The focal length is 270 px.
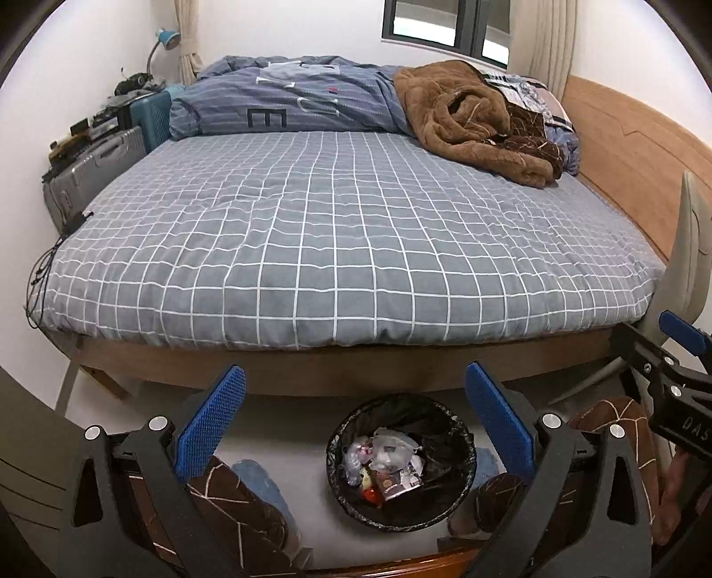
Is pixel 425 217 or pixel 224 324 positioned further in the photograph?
pixel 425 217

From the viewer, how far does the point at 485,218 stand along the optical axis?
0.503 metres

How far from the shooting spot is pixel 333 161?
2.168 ft

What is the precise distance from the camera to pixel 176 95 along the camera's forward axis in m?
0.767

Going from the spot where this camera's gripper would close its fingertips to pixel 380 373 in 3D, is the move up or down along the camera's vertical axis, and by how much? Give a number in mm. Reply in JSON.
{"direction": "down", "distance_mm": 101}

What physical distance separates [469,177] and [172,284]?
0.750 m

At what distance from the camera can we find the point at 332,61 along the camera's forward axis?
0.937 m

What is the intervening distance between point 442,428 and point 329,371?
10.85 inches

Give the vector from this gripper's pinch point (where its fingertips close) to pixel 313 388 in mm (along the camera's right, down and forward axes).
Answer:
(-72, 140, 341)

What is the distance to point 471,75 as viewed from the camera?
828 millimetres

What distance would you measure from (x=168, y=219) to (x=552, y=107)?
1620mm

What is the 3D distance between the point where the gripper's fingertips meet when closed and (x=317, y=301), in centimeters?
20.4

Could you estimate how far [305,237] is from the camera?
39.5 centimetres

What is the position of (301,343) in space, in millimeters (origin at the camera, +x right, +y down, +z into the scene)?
(-64, 62, 330)

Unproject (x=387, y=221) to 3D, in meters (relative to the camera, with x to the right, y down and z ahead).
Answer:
(0.057, -0.121, 0.455)

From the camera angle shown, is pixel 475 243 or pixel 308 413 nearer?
pixel 475 243

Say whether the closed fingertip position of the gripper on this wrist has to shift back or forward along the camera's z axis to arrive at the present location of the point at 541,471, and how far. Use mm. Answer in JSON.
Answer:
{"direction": "back", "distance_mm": 85}

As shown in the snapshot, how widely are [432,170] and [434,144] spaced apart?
211 mm

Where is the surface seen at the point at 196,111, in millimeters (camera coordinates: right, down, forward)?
(-629, -722, 784)

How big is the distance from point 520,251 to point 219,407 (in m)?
0.504

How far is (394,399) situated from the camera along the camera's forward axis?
50.2 cm

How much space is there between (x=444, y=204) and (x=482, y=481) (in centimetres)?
69.0

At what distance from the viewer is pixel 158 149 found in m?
0.777

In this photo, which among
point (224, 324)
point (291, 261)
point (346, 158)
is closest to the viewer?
point (224, 324)

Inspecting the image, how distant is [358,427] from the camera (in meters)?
0.509

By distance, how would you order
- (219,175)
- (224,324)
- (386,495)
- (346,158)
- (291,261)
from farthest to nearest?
1. (346,158)
2. (219,175)
3. (386,495)
4. (291,261)
5. (224,324)

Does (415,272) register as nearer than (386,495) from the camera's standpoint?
Yes
